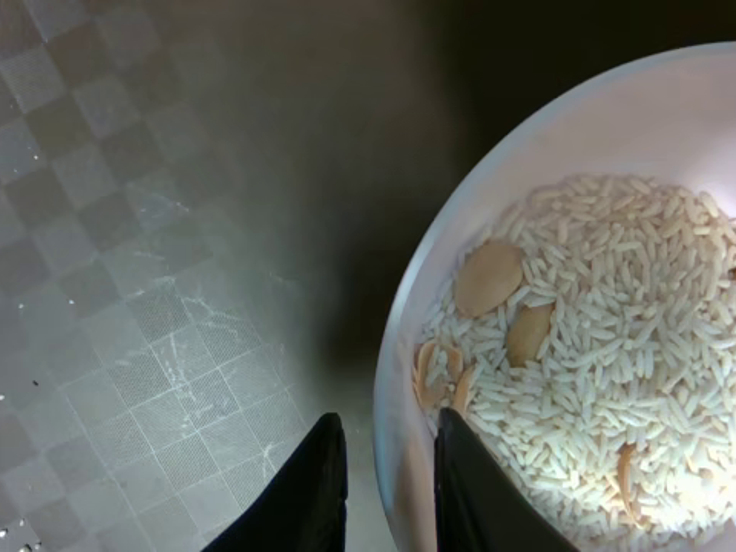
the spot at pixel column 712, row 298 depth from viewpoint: 10 centimeters
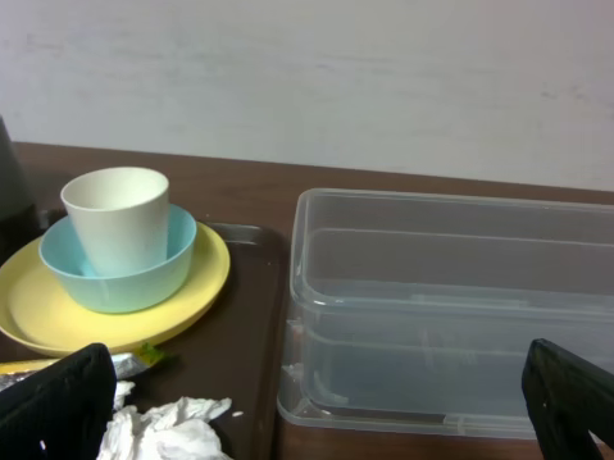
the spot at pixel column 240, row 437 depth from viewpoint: 25 centimeters
